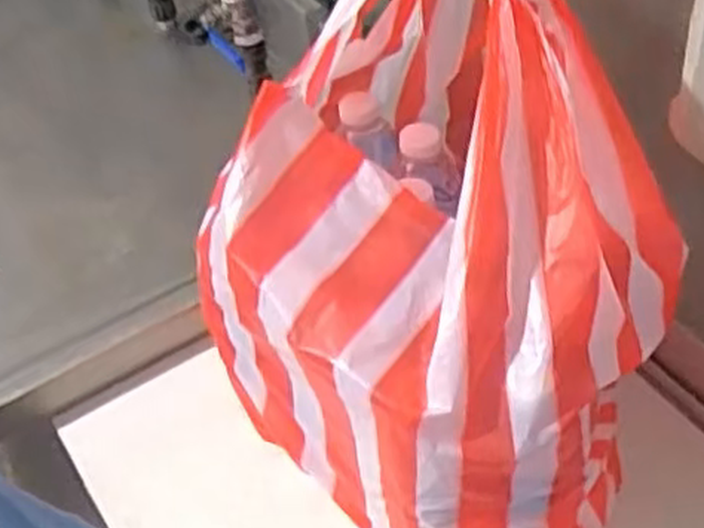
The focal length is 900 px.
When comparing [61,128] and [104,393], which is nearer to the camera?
[104,393]

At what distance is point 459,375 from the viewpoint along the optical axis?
506 millimetres

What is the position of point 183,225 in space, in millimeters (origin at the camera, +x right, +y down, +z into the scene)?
(-158, -36, 911)

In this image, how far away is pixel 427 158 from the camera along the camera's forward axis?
0.703 meters

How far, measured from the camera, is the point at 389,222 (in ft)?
1.935

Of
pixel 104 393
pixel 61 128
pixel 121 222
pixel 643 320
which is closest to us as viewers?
pixel 643 320

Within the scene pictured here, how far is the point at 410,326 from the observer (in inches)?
21.58

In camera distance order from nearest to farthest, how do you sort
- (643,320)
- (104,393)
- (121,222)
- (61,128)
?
(643,320) → (104,393) → (121,222) → (61,128)

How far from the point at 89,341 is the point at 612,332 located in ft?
1.568

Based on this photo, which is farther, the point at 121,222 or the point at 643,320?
the point at 121,222

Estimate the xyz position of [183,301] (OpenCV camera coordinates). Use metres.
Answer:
(-0.144, 0.034, 0.823)

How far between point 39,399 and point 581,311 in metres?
0.493

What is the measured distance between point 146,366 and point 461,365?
1.263 feet

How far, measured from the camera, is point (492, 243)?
1.773 ft

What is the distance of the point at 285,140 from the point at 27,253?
1.475 ft

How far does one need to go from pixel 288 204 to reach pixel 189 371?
0.276 meters

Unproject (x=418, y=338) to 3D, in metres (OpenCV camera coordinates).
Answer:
(0.041, 0.045, 0.546)

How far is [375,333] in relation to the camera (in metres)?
0.545

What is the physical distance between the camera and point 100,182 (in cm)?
100.0

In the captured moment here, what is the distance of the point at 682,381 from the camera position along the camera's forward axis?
67.8cm

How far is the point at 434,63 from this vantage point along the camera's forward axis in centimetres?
70.6

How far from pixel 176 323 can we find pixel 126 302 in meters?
0.068
